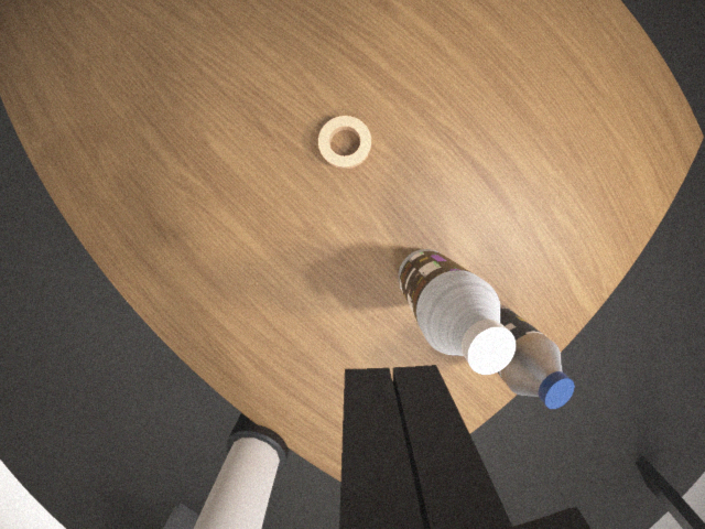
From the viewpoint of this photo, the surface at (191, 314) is 36.5 cm away.
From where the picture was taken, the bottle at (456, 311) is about 19.5 cm away.
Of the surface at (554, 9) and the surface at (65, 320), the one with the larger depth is the surface at (65, 320).
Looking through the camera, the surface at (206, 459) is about 118.7 cm away.
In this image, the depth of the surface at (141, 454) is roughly 120.9 cm.
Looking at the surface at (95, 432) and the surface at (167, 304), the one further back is the surface at (95, 432).
